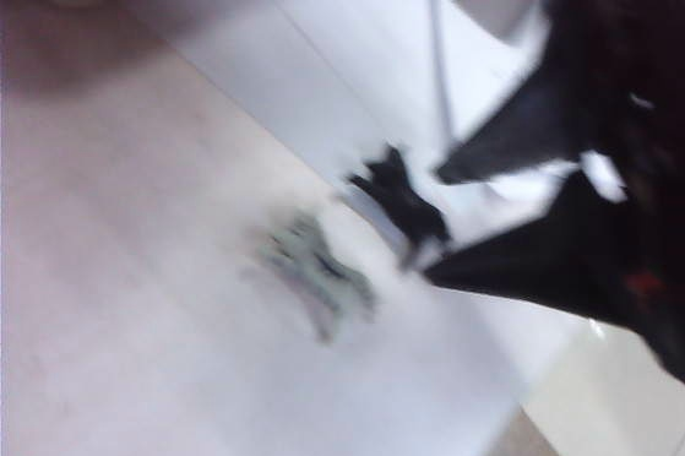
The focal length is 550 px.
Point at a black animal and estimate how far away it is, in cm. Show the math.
Location: (418, 220)
Edge pixels: (372, 162), (423, 243)
Span in the image = sqrt((423 - 372)^2 + (243 - 162)^2) = 96 px
Real span ≈ 4.7 cm
Distance = focal length * real span / span in the image = 550 * 4.7 / 96 = 26.9 cm
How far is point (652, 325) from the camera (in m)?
0.162
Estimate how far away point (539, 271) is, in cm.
18.6
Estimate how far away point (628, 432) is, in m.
1.245
